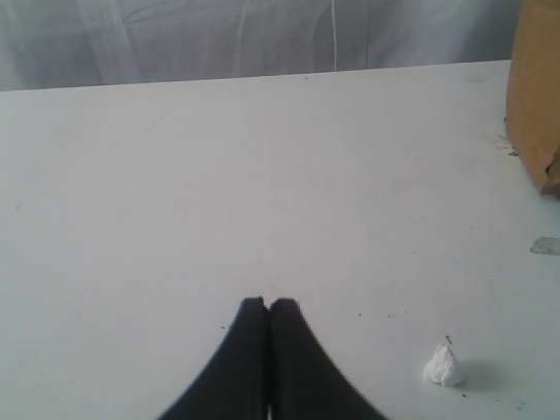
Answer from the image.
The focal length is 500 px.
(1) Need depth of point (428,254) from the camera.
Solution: Roughly 38.8 centimeters.
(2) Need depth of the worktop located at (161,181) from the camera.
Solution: Roughly 48.9 centimeters.
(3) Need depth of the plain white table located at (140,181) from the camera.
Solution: Roughly 49.1 centimeters.
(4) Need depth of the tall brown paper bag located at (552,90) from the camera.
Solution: Roughly 40.9 centimeters.
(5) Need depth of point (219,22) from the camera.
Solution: Roughly 74.0 centimeters.
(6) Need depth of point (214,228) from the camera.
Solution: Roughly 42.3 centimeters.
